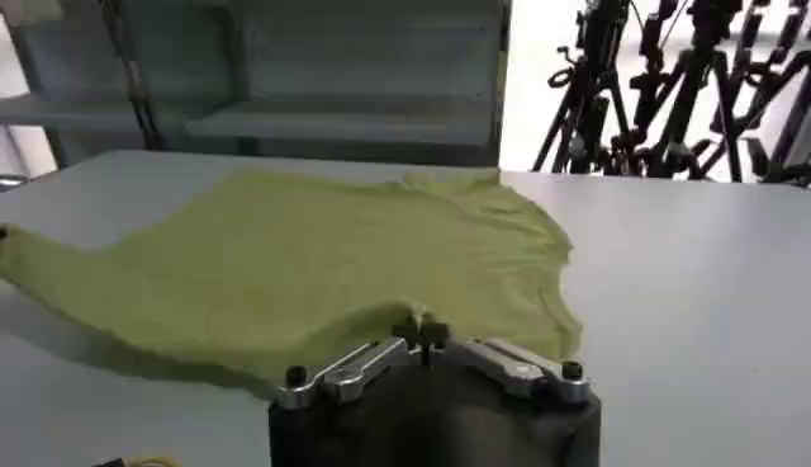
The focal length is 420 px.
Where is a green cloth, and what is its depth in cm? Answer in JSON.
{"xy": [276, 276], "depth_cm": 42.9}
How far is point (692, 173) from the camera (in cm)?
118.5
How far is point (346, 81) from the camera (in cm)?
144.1
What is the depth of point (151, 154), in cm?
79.7
